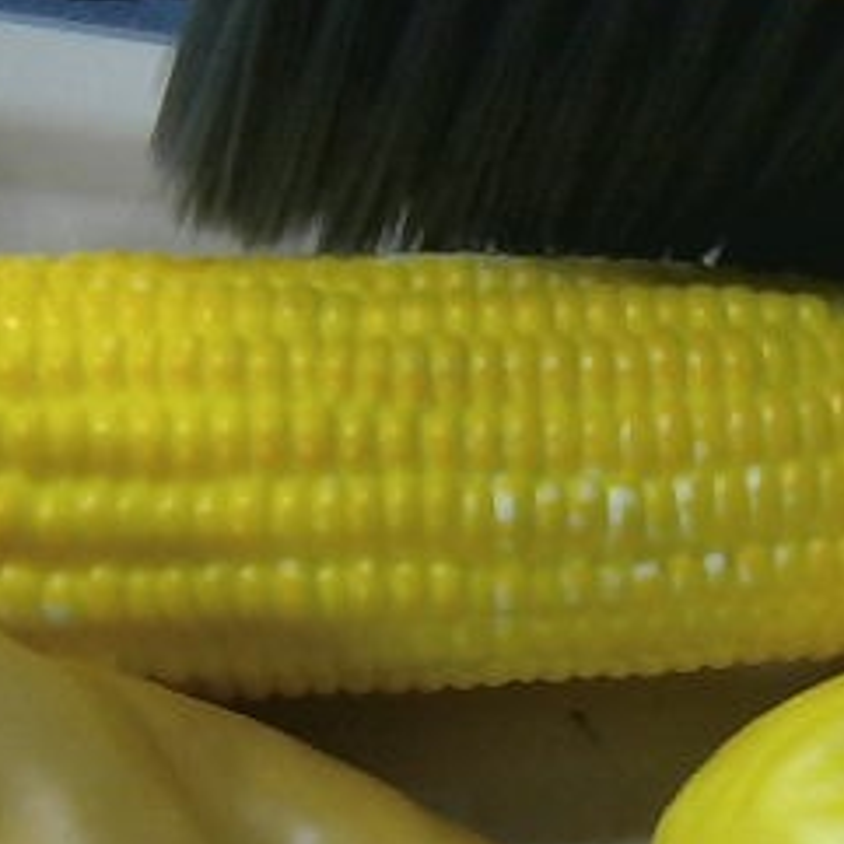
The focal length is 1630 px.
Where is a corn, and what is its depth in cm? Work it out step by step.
Location: (523, 485)
Edge pixels: (556, 264), (556, 677)
Size in pixels = 677 − 264 = 413 px
True size ≈ 4.5 cm
Distance from the camera = focal length × true size / size in pixels = 1630 × 4.5 / 413 = 17.8 cm
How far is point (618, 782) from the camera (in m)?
0.203
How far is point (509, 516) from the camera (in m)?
0.167
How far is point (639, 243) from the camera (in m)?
0.187
